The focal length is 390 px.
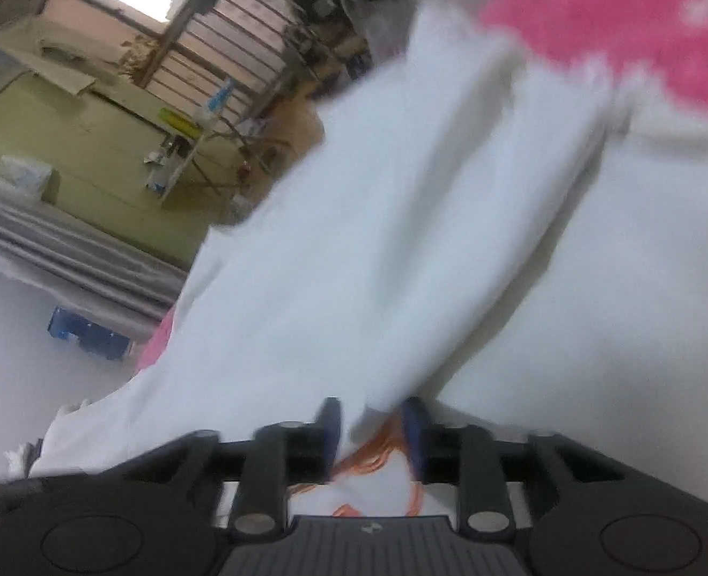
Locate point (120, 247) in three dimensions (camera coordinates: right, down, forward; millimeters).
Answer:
(-1042, -192, 1560)

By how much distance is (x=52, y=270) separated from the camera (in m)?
1.301

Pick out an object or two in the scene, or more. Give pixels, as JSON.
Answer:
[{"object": "white garment", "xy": [375, 265]}]

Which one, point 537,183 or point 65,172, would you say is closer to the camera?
point 537,183

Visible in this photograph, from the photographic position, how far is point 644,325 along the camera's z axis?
0.099 metres

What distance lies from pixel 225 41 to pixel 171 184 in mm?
1388

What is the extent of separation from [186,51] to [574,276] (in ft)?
10.037

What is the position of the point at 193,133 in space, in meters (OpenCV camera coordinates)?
(-0.745, -0.720, 1.644)

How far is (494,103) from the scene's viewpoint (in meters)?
0.166

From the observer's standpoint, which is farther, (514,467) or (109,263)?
(109,263)

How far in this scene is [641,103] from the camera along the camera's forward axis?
11.1 centimetres

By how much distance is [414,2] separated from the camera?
3.553ft

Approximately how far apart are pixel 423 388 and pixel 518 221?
0.235ft

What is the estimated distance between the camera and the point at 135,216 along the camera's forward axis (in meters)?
1.695

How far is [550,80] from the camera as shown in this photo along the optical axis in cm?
14.9

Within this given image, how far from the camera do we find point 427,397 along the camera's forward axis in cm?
14.2

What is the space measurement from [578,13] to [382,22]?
1.237 metres

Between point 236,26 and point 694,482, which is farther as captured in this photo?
point 236,26
